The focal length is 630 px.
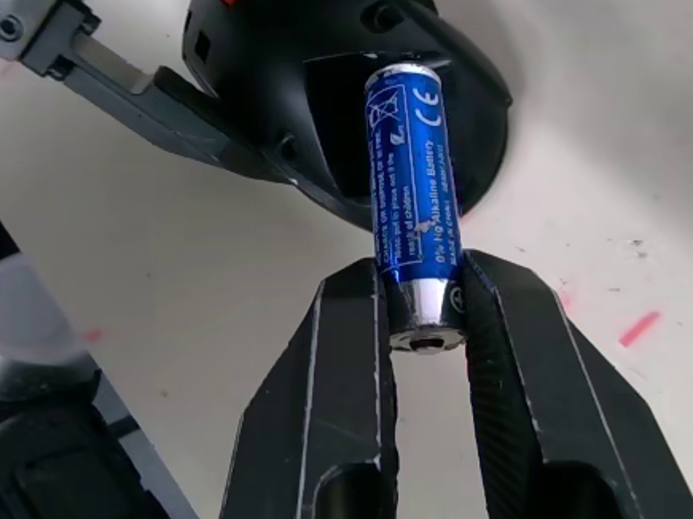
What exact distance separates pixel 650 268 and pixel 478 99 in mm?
61

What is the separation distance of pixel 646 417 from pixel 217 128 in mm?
124

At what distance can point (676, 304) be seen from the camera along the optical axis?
0.155 meters

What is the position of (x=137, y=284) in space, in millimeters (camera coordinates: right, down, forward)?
(-72, 8, 217)

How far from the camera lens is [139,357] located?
8.51 inches

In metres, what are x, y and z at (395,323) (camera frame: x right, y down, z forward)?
(0.007, 0.010, 0.096)

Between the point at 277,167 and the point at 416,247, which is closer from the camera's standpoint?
the point at 416,247

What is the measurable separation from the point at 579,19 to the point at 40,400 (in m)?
0.356

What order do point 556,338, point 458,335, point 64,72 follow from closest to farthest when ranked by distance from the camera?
point 556,338, point 458,335, point 64,72

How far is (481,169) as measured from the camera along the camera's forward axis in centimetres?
15.6

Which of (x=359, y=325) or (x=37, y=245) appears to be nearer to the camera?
(x=359, y=325)

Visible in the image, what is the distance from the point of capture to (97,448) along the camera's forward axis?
0.355 m

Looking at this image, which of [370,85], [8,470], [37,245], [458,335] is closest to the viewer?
[458,335]

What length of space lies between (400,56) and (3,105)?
17.7 cm

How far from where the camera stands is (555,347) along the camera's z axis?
70 millimetres

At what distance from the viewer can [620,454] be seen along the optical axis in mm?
61

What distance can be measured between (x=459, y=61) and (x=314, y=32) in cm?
3.6

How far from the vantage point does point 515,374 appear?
67mm

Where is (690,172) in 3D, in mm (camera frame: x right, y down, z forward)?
(86, -22, 153)

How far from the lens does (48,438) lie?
34.2 cm

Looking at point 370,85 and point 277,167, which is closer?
point 370,85

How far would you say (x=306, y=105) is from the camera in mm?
152

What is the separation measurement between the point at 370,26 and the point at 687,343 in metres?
0.111
